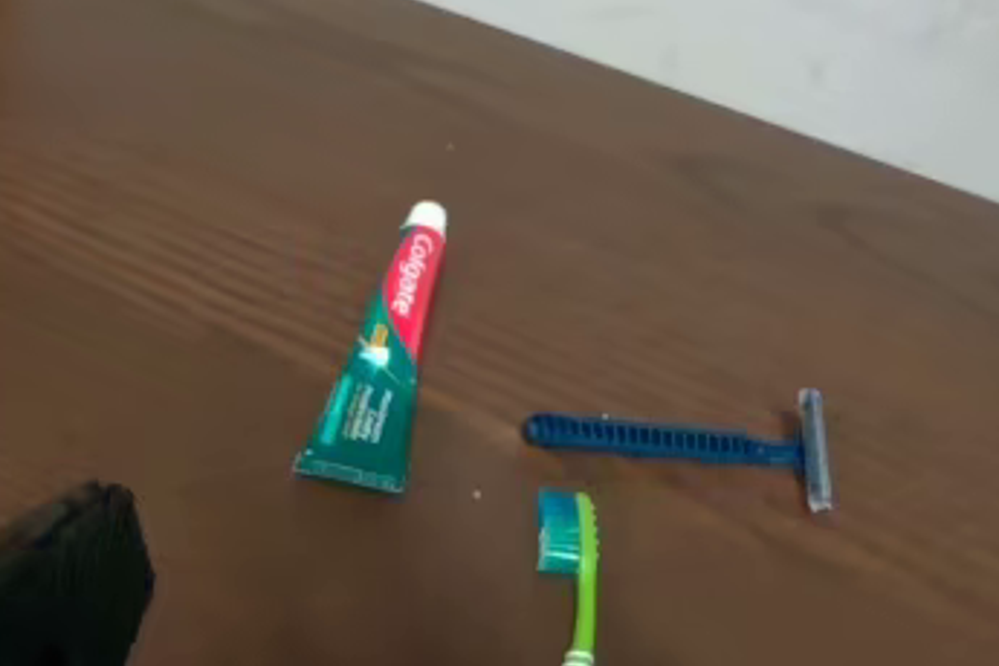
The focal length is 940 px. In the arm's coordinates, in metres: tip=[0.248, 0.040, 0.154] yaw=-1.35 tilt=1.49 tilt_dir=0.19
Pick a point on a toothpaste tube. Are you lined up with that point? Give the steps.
Toothpaste tube: pixel (351, 453)
Spot straight below the gripper: below the image
Error right in the image ~ -0.024 m
Error up in the image ~ 0.147 m
Image right, in the arm's axes = (cos(yaw), sin(yaw)) = (cos(-1.35), sin(-1.35)) = (0.219, -0.976)
Image up, in the arm's axes = (-sin(yaw), cos(yaw)) = (0.976, 0.219)
Move = error right * image right + error up * image up = -0.024 * (0.219, -0.976) + 0.147 * (0.976, 0.219) = (0.138, 0.056) m
Goal = tip + move = (0.248, 0.040) + (0.138, 0.056) = (0.386, 0.096) m
Length of the move = sqrt(0.138**2 + 0.056**2) = 0.149 m
Lined up (within 0.02 m)? 0.149 >= 0.02, so no
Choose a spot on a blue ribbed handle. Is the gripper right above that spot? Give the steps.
Blue ribbed handle: pixel (551, 432)
Spot straight below the gripper: below the image
Error right in the image ~ 0.040 m
Error up in the image ~ 0.175 m
Image right, in the arm's axes = (cos(yaw), sin(yaw)) = (cos(-1.35), sin(-1.35)) = (0.219, -0.976)
Image up, in the arm's axes = (-sin(yaw), cos(yaw)) = (0.976, 0.219)
Move = error right * image right + error up * image up = 0.040 * (0.219, -0.976) + 0.175 * (0.976, 0.219) = (0.180, -0.001) m
Goal = tip + move = (0.248, 0.040) + (0.180, -0.001) = (0.428, 0.039) m
Length of the move = sqrt(0.180**2 + (-0.001)**2) = 0.180 m
Lined up (within 0.02 m)? 0.180 >= 0.02, so no
